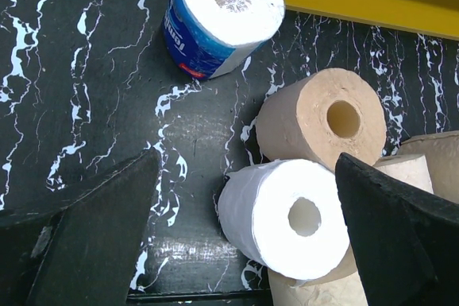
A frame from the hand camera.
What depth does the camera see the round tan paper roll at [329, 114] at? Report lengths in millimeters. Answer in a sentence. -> From where the picture was taken, the round tan paper roll at [329, 114] is about 337 millimeters away.
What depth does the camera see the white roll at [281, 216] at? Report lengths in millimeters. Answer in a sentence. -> From where the picture was taken, the white roll at [281, 216] is about 282 millimeters away.
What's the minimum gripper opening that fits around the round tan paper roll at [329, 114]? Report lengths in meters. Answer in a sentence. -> The round tan paper roll at [329, 114] is roughly 0.094 meters across.
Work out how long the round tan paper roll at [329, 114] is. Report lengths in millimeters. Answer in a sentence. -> The longest side of the round tan paper roll at [329, 114] is approximately 145 millimeters.
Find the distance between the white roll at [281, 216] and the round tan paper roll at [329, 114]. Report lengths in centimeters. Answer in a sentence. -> The segment joining the white roll at [281, 216] and the round tan paper roll at [329, 114] has a length of 12.2 centimeters.
